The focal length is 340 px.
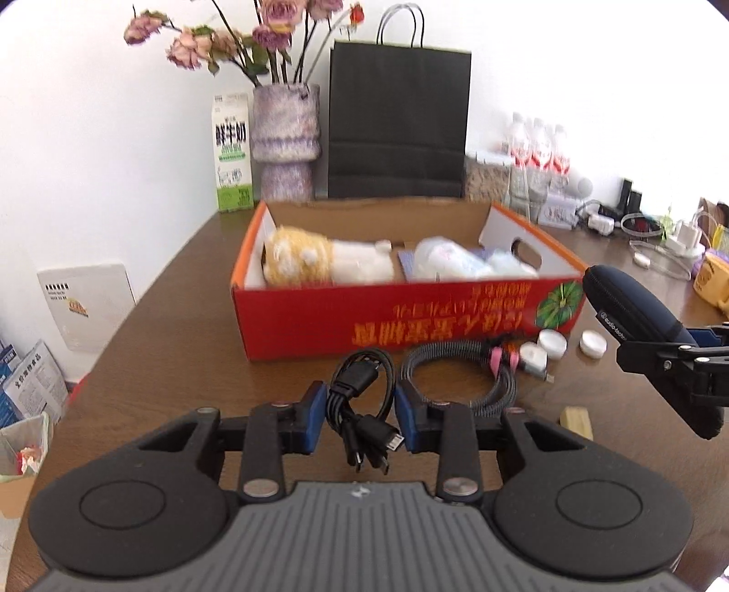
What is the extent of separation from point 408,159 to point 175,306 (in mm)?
476

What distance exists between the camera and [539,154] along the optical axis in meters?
0.65

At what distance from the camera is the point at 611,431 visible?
0.21 m

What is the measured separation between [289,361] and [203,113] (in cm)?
63.9

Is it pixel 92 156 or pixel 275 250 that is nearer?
pixel 275 250

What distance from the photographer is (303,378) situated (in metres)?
0.26

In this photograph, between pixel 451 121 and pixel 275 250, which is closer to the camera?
pixel 275 250

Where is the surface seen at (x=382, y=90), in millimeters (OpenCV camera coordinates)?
(37, -387, 528)

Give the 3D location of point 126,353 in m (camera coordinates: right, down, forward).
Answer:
(-0.228, 0.047, 0.271)

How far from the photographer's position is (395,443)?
12.9 centimetres

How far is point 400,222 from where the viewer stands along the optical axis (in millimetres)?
466

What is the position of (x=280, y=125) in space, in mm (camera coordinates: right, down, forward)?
(-144, -319, 532)

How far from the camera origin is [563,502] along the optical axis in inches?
1.89

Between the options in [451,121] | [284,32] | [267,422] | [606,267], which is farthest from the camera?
[451,121]

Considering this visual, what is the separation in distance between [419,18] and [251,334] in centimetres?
70.8

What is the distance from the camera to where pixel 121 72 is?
507 millimetres

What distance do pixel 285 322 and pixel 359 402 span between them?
8.1 cm

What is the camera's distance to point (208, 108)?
1.968 feet

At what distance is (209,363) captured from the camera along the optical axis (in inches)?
10.68

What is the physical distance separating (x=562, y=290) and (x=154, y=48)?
2.931 ft

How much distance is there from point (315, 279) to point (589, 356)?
28.3 cm

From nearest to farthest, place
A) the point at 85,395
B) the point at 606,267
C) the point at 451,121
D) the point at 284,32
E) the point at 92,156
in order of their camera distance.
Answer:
1. the point at 606,267
2. the point at 85,395
3. the point at 284,32
4. the point at 451,121
5. the point at 92,156
